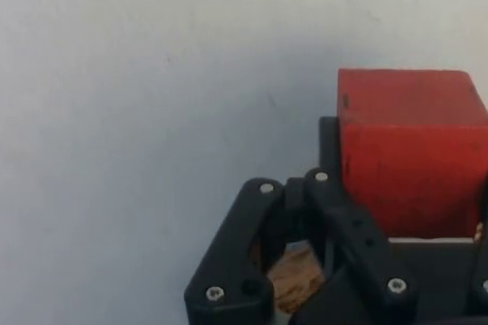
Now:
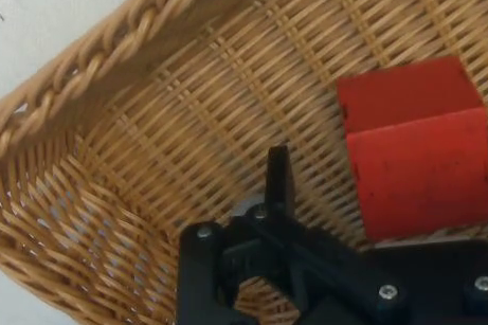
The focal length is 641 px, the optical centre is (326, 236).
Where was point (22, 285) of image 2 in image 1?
out of view
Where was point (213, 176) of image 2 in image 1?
hidden
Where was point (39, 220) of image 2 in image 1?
out of view
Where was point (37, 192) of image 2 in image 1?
hidden
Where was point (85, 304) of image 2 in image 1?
out of view
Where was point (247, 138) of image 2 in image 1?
hidden
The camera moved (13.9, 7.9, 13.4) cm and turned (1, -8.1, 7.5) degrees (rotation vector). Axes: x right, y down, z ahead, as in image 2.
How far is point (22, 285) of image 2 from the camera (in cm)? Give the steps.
Match in image 1: out of view, so can't triangulate
Depth by eye ≈ 26.7 cm
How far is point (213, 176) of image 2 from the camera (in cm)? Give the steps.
Match in image 1: hidden, so can't triangulate
Depth by eye ≈ 29.7 cm
